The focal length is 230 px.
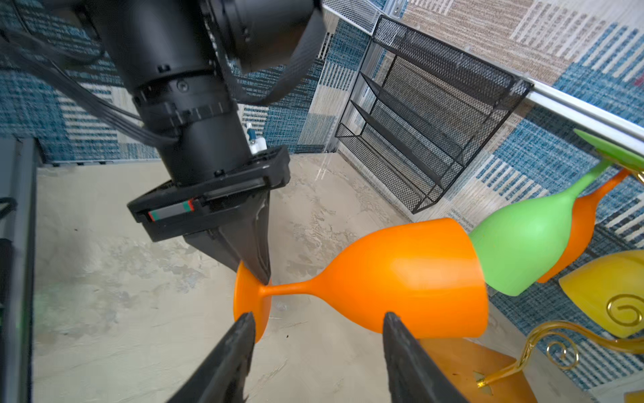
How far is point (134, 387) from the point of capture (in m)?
0.23

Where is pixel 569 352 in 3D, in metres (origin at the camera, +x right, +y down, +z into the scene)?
(0.536, 0.305, 0.483)

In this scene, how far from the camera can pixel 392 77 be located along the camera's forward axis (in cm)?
67.6

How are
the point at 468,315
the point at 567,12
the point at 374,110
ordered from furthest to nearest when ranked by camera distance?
the point at 374,110 → the point at 567,12 → the point at 468,315

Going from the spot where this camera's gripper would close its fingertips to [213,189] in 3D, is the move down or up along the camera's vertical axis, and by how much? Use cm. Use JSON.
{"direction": "up", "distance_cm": 5.6}

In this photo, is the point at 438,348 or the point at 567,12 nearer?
the point at 438,348

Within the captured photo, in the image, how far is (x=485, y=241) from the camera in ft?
0.91

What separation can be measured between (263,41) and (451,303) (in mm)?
185

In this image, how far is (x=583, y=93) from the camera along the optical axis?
418mm

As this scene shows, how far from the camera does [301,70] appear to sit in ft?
0.48

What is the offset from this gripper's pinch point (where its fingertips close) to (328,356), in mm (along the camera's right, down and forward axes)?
(16, 156, 224)

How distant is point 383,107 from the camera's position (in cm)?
71.0

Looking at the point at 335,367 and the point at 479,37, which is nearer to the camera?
the point at 335,367

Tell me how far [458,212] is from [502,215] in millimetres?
367

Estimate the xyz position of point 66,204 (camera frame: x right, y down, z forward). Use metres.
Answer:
(-0.371, 0.007, 0.333)

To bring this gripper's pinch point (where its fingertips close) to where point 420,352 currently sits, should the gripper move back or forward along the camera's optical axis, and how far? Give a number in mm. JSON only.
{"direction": "back", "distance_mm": 22}

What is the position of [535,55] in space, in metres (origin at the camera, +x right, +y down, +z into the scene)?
(0.435, -0.268, 0.454)

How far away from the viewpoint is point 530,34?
453mm

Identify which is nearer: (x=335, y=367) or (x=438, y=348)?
(x=335, y=367)

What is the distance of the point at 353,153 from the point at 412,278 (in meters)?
0.69

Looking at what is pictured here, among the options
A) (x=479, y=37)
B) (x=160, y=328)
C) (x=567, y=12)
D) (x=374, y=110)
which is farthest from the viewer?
(x=374, y=110)

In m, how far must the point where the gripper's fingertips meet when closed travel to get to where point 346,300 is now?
0.07

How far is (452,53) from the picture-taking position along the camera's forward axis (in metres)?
0.52

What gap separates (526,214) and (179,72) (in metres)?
0.34

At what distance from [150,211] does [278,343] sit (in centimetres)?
24.5

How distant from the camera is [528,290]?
51.9cm

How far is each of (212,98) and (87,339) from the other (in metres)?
0.29
